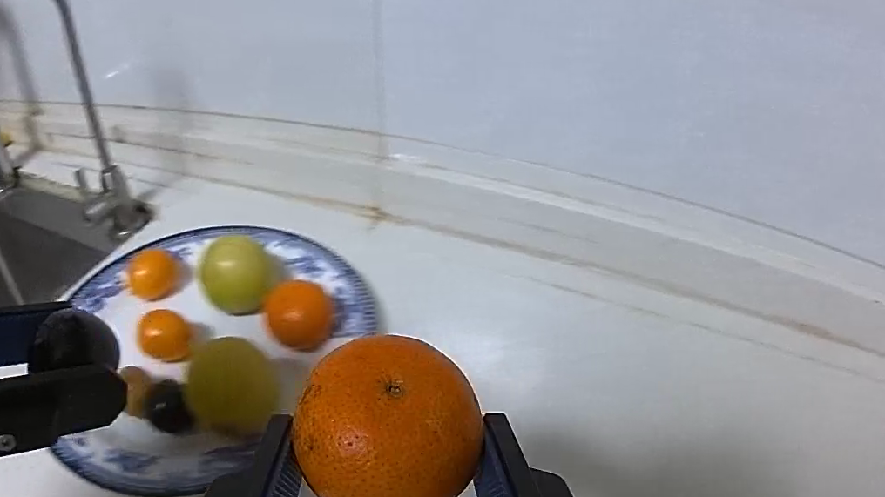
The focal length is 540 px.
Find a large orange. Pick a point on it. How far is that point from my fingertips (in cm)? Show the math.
Where the fingertips would meet: pixel (391, 431), depth ≈ 12.9 cm
Large orange: pixel (386, 425), depth ≈ 10.5 cm
Ahead = object depth − fingertip depth = 10.5 − 12.9 = -2.4 cm
Right of the fingertips ≈ -0.1 cm
Down from the fingertips ≈ -0.8 cm
Total distance = √(ahead² + right² + down²) = √((-2.4)² + (-0.1)² + (-0.8)²) = 2.5 cm
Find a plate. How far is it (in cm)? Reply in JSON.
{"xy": [124, 456], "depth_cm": 24.4}
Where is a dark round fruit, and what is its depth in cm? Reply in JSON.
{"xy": [168, 413], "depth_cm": 25.3}
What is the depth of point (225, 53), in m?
0.405
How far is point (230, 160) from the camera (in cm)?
45.7
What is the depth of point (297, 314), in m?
0.292
